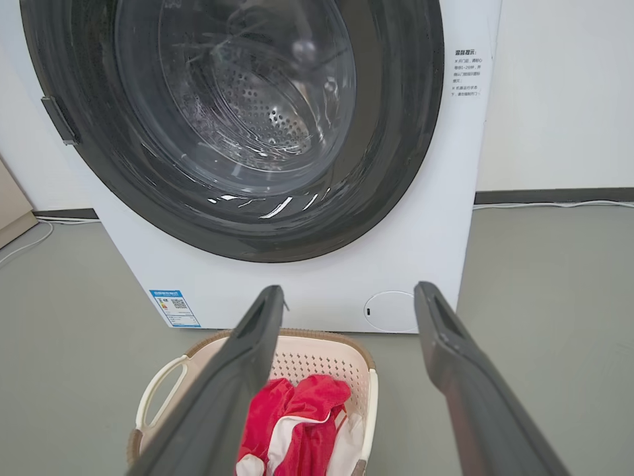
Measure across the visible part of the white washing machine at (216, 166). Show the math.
Real size ≈ 61.1 cm
Edge pixels: (72, 166), (477, 166)
Size in pixels = 477 − 72 = 405 px
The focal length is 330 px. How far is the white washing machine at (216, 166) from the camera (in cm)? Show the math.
Distance from the camera = focal length × real size ÷ size in pixels = 330 × 61.1 ÷ 405 = 49.8 cm
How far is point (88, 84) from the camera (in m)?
0.41
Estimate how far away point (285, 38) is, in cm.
41.7
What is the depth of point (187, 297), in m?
0.67
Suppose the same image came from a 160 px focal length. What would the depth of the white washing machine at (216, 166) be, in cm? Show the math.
Distance from the camera = focal length × real size ÷ size in pixels = 160 × 61.1 ÷ 405 = 24.1 cm
